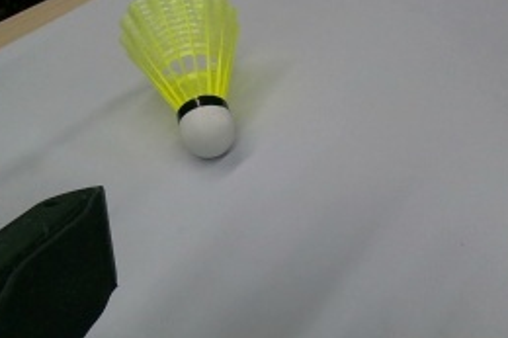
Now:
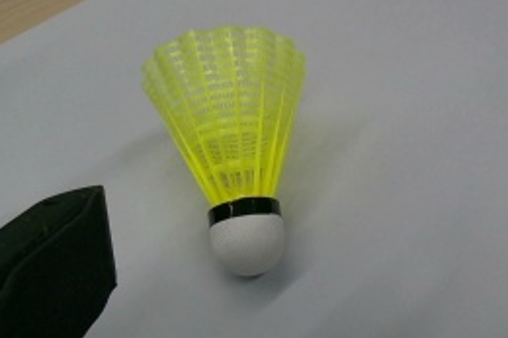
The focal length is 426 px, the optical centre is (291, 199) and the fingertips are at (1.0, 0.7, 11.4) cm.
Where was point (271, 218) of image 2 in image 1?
[221, 110]
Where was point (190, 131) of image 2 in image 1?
[159, 59]
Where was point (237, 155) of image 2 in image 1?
[193, 69]
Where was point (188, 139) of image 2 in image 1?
[158, 66]
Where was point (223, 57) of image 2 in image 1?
[178, 4]
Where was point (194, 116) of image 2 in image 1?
[161, 46]
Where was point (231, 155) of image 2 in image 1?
[189, 70]
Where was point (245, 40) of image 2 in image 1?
out of view
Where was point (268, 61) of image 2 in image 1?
[209, 7]
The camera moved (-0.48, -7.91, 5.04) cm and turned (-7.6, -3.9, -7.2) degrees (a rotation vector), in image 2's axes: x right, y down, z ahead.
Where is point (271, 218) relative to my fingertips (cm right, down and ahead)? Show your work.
Same point in image 1: (221, 110)
Lens distortion: small
Without the rotation = (221, 110) rotated by (7.6, 3.9, 7.2) degrees = (264, 43)
Parallax in y = 43 - 218 = -175 px
Pixels from centre = 43 - 199 = -156 px
Depth = (focal length * move down - pixels from centre * move ahead) / parallax = (426 * (-7.91) - (-156) * 5.04) / (-175) = (-3369.66 - (-786.24)) / (-175) = -2583.42 / (-175) = 14.8 cm
Right of the camera = (x - centre x) * depth / focal length = (271 - 291) * 14.8 / 426 = -0.7 cm
Down from the camera = (y - centre y) * depth / focal length = (218 - 199) * 14.8 / 426 = 0.7 cm
Offset = (right, down, depth) - fingertips = (-0.7, 0.7, 14.8) - (1.0, 0.7, 11.4) = (-1.7, 0.0, 3.4) cm
Between the fingers? no
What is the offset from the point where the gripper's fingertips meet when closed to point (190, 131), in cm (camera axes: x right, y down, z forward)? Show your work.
Same point in image 1: (159, 59)
Lens distortion: small
Without the rotation = (159, 59) rotated by (7.6, 3.9, 7.2) degrees = (206, -18)
Parallax in y = -18 - 131 = -149 px
Pixels from centre = -18 - 199 = -217 px
Depth = (focal length * move down - pixels from centre * move ahead) / parallax = (426 * (-7.91) - (-217) * 5.04) / (-149) = (-3369.66 - (-1093.68)) / (-149) = -2275.98 / (-149) = 15.3 cm
Right of the camera = (x - centre x) * depth / focal length = (190 - 291) * 15.3 / 426 = -3.6 cm
Down from the camera = (y - centre y) * depth / focal length = (131 - 199) * 15.3 / 426 = -2.4 cm
Offset = (right, down, depth) - fingertips = (-3.6, -2.4, 15.3) - (1.0, 0.7, 11.4) = (-4.6, -3.1, 3.9) cm
Between the fingers? no
